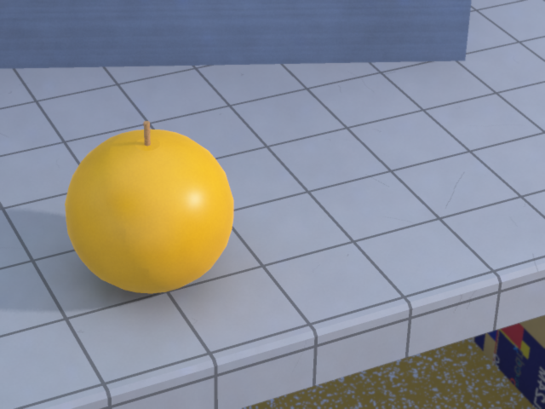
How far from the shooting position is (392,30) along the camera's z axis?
75.9cm

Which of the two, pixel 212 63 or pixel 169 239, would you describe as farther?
pixel 212 63

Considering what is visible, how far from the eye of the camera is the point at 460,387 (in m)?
1.687

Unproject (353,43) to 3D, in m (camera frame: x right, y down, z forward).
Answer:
(0.044, -0.086, 0.762)

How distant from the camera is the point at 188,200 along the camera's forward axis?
55.7cm

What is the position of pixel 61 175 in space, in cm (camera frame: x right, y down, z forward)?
(-9.9, -1.3, 66.8)

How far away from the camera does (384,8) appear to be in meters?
0.751

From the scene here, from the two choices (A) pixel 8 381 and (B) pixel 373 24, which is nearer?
(A) pixel 8 381

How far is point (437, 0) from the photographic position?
751mm

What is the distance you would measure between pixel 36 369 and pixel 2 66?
0.251 meters

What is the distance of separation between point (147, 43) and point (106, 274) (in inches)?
8.50

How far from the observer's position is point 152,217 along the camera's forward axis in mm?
553

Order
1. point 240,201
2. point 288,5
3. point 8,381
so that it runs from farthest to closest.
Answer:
point 288,5 → point 240,201 → point 8,381

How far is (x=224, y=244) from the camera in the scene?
0.580 m

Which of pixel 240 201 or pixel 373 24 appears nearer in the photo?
pixel 240 201

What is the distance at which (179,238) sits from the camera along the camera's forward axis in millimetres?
557

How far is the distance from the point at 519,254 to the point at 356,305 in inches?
3.27

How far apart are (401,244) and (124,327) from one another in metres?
0.132

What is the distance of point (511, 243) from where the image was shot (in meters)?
0.628

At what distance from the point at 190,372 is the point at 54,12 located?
0.262 m

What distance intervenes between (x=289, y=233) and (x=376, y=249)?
40mm

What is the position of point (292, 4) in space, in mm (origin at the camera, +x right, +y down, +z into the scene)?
(11, -105, 746)

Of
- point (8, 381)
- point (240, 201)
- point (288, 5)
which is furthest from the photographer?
point (288, 5)
